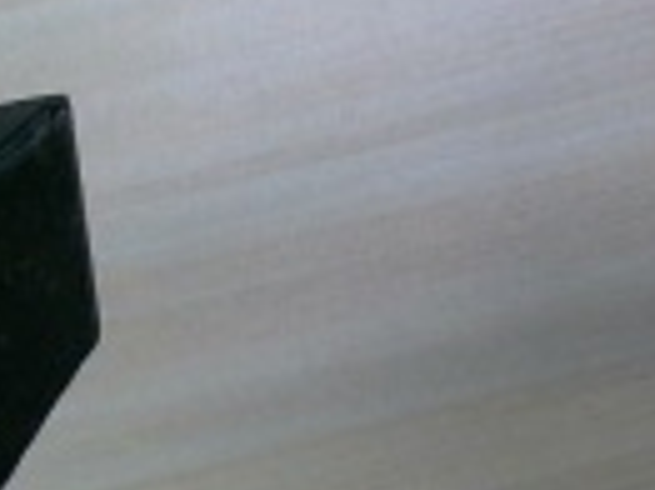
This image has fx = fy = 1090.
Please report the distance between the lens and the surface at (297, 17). around 0.182 meters
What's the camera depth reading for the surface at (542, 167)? around 0.166 meters
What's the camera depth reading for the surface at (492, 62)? around 0.171 meters
